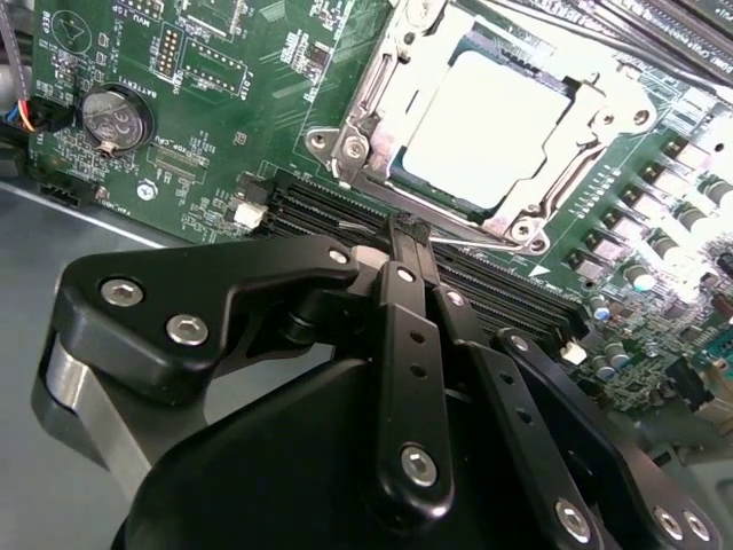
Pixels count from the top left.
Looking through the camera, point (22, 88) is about five inches away.
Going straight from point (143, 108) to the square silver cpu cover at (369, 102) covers three inches.
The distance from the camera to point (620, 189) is seven inches.
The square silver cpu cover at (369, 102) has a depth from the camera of six inches.
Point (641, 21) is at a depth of five inches.
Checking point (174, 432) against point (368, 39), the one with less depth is point (174, 432).
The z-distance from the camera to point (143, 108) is six inches.
